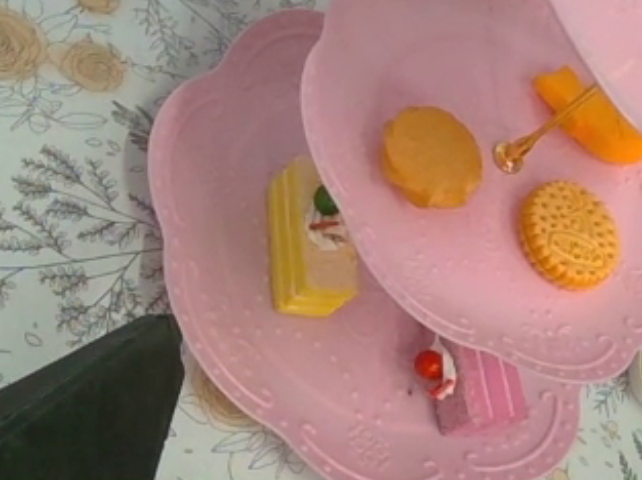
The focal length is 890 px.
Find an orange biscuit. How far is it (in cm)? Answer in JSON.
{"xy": [431, 158], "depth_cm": 33.3}
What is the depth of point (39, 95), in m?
0.385
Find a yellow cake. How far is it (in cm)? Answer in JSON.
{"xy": [304, 230], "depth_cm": 38.6}
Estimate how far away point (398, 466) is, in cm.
39.4
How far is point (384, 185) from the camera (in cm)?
32.9
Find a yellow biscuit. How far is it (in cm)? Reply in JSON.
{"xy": [571, 241], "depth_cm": 36.0}
